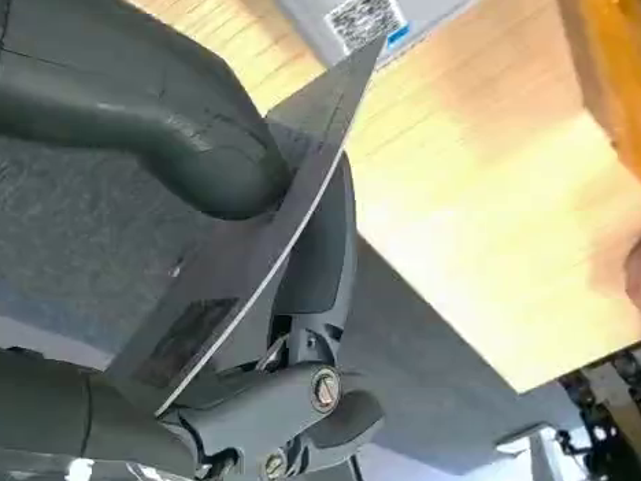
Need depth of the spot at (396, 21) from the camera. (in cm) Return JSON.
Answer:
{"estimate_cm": 20.8}
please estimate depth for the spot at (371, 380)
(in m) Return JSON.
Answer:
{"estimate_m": 2.339}
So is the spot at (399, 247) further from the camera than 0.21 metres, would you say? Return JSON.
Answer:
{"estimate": true}
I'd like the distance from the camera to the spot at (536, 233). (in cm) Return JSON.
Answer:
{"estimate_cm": 39.3}
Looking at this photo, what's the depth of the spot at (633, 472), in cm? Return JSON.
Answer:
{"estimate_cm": 182.7}
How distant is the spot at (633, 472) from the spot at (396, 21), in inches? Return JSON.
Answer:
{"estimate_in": 79.1}
